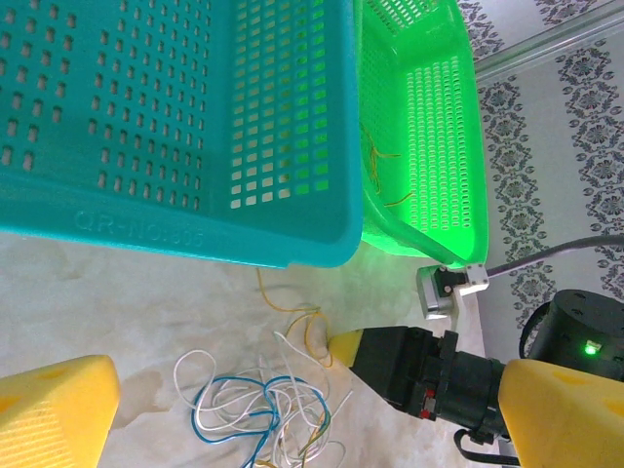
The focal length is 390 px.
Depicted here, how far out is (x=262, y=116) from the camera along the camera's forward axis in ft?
0.887

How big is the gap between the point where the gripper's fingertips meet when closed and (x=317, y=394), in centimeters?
25.2

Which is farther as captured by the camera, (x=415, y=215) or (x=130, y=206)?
(x=415, y=215)

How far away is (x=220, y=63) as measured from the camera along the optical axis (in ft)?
0.969

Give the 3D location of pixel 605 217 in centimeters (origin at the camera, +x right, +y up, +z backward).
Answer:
(47.9, 3.1, -60.4)

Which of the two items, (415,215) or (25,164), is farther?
(415,215)

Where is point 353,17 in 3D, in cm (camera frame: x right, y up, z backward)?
(3.3, 15.2, -26.3)

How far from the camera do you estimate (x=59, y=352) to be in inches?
7.61

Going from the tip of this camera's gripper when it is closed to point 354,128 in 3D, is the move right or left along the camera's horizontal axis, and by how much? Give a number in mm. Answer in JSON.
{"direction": "right", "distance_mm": 29}

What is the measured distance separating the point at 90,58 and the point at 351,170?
0.552 feet

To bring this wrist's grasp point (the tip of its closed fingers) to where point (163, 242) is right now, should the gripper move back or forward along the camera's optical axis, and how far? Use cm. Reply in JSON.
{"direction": "forward", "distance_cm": 3.9}

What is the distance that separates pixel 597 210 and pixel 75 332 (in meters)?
0.728

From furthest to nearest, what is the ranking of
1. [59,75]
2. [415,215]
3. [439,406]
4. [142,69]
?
1. [415,215]
2. [439,406]
3. [142,69]
4. [59,75]

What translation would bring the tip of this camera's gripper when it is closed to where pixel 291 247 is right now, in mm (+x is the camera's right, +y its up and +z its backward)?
(-8, 30, -86)

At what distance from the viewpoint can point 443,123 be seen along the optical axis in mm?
491

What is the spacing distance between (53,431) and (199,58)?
0.274 meters

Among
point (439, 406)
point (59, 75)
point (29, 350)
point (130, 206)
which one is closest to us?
point (130, 206)

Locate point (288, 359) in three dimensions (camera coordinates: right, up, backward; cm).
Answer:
(-1.4, -9.8, -30.8)

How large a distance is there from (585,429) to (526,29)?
765 millimetres

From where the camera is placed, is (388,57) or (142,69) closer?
(142,69)

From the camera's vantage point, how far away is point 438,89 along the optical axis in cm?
50.9

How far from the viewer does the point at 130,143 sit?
0.235 meters

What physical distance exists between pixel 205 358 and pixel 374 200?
0.510 feet

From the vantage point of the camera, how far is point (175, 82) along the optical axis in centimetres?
26.6

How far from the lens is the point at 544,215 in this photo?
66.2 centimetres

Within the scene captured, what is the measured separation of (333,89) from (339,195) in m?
0.072

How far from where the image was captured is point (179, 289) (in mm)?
249
